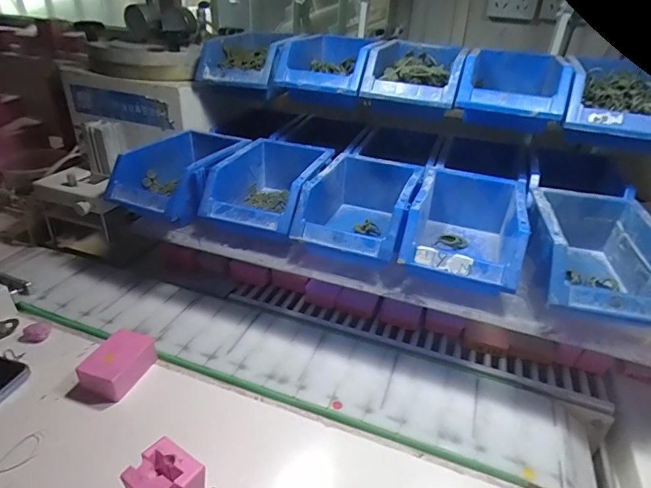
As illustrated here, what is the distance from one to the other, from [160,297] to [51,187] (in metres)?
0.262

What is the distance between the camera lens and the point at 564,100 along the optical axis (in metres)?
0.494

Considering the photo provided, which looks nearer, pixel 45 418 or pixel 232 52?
pixel 45 418

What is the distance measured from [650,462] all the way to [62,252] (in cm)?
82.1

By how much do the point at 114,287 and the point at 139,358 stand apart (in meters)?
0.188

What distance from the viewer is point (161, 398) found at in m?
0.458

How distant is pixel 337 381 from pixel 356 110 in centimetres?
45.5

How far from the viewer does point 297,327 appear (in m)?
0.555

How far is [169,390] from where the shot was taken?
18.36 inches

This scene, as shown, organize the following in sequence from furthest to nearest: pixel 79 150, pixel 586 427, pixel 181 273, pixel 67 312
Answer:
1. pixel 79 150
2. pixel 181 273
3. pixel 67 312
4. pixel 586 427

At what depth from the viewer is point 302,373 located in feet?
1.586

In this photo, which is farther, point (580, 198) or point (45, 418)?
point (580, 198)

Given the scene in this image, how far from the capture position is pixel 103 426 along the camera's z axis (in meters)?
0.427

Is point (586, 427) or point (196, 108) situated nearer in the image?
point (586, 427)

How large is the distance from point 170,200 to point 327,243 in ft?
0.703

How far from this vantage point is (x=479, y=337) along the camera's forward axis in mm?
532

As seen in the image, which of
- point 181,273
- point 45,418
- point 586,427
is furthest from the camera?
point 181,273

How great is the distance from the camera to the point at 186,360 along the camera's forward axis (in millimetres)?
497

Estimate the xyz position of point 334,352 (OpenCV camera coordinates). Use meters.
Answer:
(0.011, 0.132, 0.514)

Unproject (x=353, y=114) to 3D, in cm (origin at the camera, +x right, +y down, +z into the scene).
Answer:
(4.9, -22.5, 73.4)

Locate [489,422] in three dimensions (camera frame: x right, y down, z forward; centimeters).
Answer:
(17.3, 18.8, 44.4)

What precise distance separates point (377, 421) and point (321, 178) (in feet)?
0.932

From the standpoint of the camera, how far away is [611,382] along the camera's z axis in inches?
19.97
